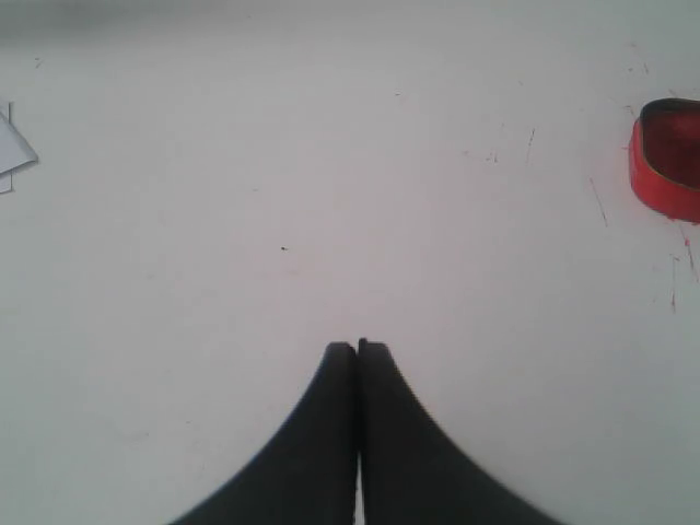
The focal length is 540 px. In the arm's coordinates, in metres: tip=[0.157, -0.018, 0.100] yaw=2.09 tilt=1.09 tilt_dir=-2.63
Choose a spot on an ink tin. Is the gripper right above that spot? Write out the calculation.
Ink tin: at (669, 159)
Where the gripper would land: (349, 516)
Offset right in the picture ≈ 0.188 m
Offset up in the picture ≈ 0.191 m
Picture right, in the arm's axes = (cos(yaw), sin(yaw)) = (cos(2.09), sin(2.09)) = (-0.496, 0.868)
Picture up, in the arm's axes = (-sin(yaw), cos(yaw)) = (-0.868, -0.496)
Move = offset right × picture right + offset up × picture up = 0.188 × (-0.496, 0.868) + 0.191 × (-0.868, -0.496) = (-0.259, 0.068) m
Target = tip + move = (0.157, -0.018) + (-0.259, 0.068) = (-0.102, 0.050) m
Distance to move = √((-0.259)² + 0.068²) = 0.268 m
Lined up (within 0.02 m)? 0.268 ≥ 0.02, so no
